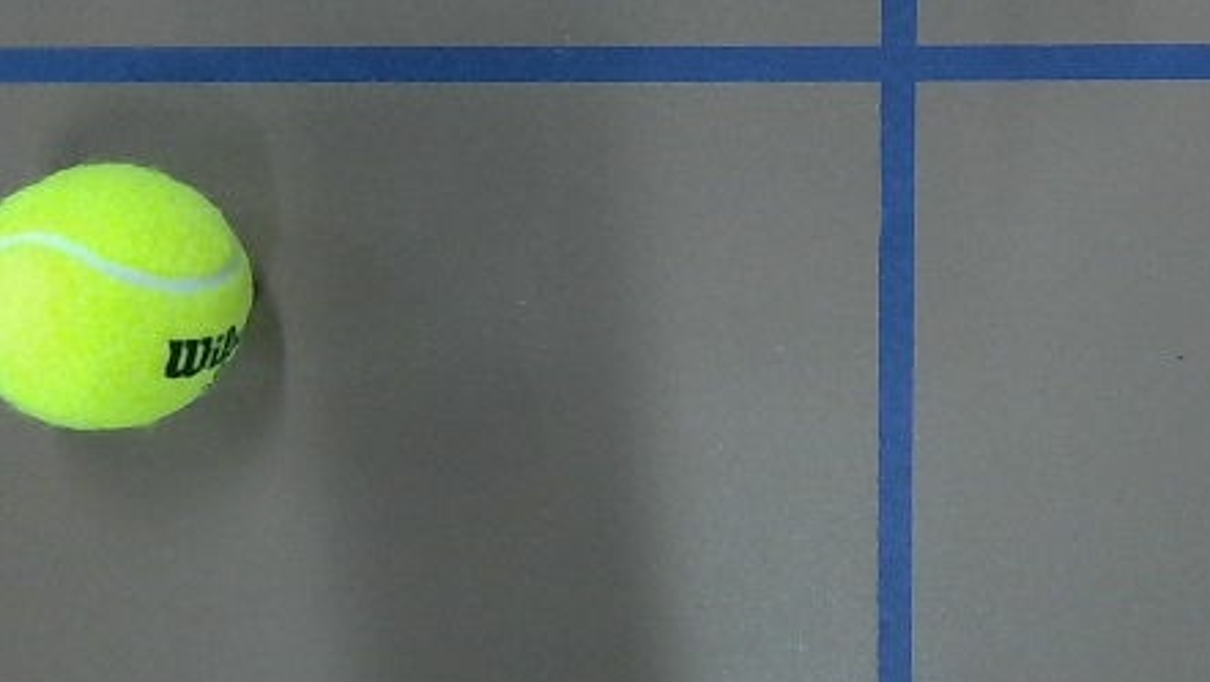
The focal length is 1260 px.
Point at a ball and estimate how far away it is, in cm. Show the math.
Location: (105, 283)
Edges: (44, 178), (164, 418)
Size in pixels = √((164 - 44)² + (418 - 178)²) = 268 px
True size ≈ 6.5 cm
Depth = focal length · true size / size in pixels = 1260 · 6.5 / 268 = 30.6 cm
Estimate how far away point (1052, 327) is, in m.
0.362
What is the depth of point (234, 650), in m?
0.367
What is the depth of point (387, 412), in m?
0.363
